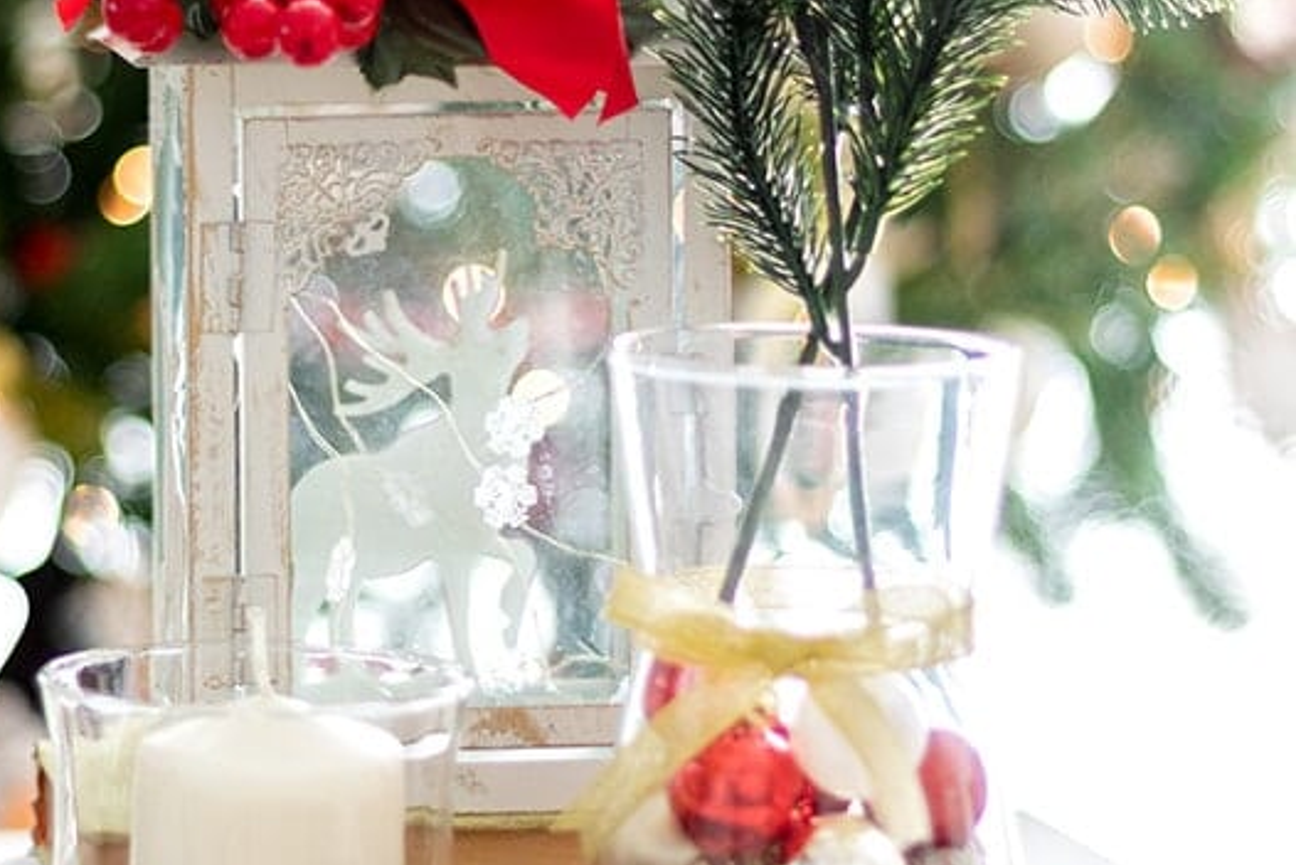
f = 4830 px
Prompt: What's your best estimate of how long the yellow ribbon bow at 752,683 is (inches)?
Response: 3.9in.

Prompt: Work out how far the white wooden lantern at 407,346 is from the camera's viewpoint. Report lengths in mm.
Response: 1215mm.

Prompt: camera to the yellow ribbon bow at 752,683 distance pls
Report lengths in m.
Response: 1.066m.

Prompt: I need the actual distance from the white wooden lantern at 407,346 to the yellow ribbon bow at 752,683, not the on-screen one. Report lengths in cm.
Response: 18.2cm.

